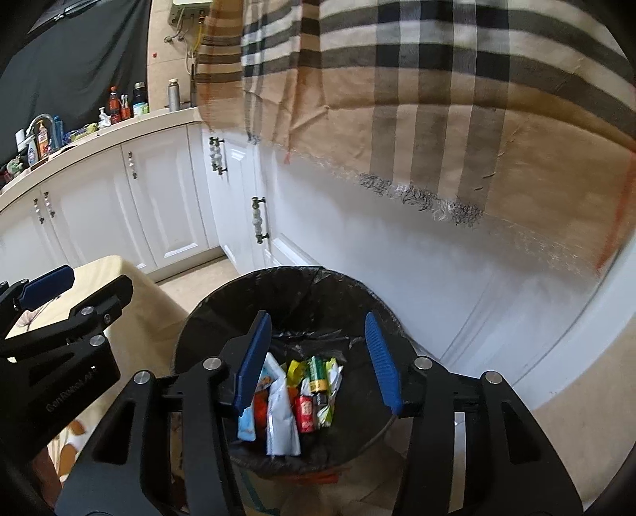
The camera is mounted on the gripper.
* **lens-to-point at column 208, row 67 distance:** 12.3 inches
* **real distance the point at column 429, row 289 to the point at column 140, row 139:** 41.9 inches
* **3D dist the point at column 208, row 67 to the point at column 254, row 176:** 10.8 inches
* **estimated depth of the point at column 254, row 176:** 20.8 inches
* **true distance the point at column 271, row 68 to the point at column 444, row 170:** 9.9 inches
* **farther item, the point at column 140, row 139 vs the point at column 429, row 289:** the point at column 140, row 139
* **camera depth of the point at column 271, row 68:** 9.5 inches
* **the point at column 345, row 170 depth from viewpoint:** 8.6 inches
